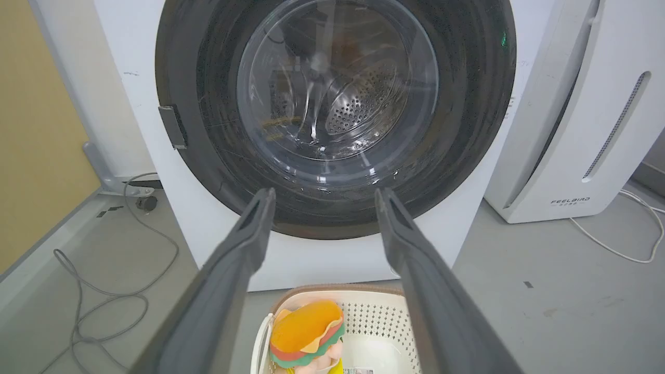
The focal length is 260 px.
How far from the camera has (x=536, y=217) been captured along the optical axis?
821 mm

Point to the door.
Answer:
(338, 93)

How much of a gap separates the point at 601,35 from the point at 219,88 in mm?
771

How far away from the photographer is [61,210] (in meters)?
0.75

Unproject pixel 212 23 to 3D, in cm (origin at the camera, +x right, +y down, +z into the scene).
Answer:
(-14.4, -19.5, 28.9)

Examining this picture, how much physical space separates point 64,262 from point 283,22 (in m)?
0.95

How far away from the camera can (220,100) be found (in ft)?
1.15

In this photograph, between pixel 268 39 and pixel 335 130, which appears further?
pixel 335 130

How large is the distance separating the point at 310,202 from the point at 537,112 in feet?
2.24

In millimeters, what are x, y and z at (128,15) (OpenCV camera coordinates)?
(-253, -212, 290)

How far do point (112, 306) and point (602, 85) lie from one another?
131.9 centimetres

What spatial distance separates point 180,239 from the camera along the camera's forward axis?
2.634 ft

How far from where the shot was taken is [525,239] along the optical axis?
0.79 m

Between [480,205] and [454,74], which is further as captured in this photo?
[480,205]

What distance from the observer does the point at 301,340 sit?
1.363ft

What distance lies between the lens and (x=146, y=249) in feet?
2.54

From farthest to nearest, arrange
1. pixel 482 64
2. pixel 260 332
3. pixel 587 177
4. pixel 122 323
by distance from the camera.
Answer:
pixel 587 177 → pixel 122 323 → pixel 260 332 → pixel 482 64

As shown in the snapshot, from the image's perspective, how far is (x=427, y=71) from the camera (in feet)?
1.25
